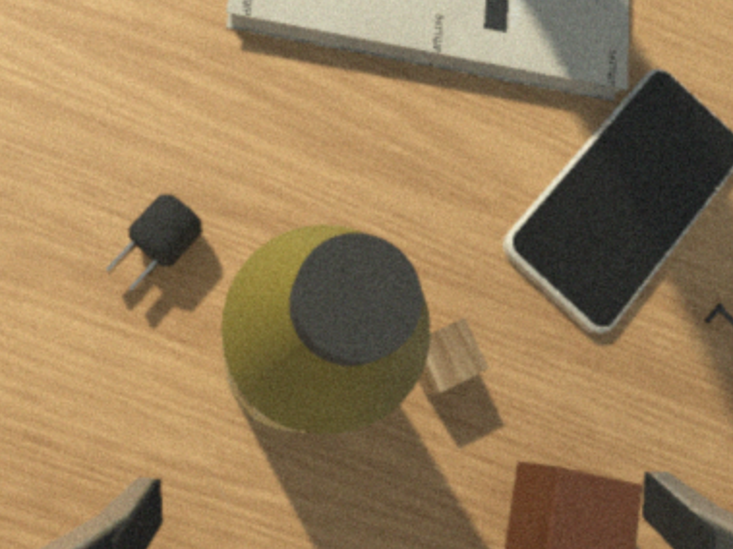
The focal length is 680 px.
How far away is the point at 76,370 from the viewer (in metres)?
0.293

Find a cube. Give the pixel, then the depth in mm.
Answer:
(451,358), 300 mm

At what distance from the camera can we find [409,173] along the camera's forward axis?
0.343m

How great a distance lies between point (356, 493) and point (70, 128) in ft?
0.696

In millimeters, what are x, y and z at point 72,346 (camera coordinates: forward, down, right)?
(295, 32, -128)

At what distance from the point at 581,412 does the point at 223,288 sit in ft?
0.597

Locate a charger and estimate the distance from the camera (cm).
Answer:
(161, 234), 28.8 cm

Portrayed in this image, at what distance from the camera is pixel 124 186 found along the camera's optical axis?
31.4cm

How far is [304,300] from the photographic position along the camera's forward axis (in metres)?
0.154

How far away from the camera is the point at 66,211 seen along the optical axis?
30.7 cm

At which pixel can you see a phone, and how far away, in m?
[625,202], 0.354 m

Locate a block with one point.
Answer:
(575, 520)

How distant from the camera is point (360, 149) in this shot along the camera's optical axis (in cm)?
34.1

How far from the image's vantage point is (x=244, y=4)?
330 mm

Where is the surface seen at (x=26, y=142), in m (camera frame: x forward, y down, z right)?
(0.310, -0.060, -0.155)

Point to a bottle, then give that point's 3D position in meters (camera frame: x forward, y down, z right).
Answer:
(335,319), at (0.154, 0.010, -0.007)

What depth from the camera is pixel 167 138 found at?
1.059 ft
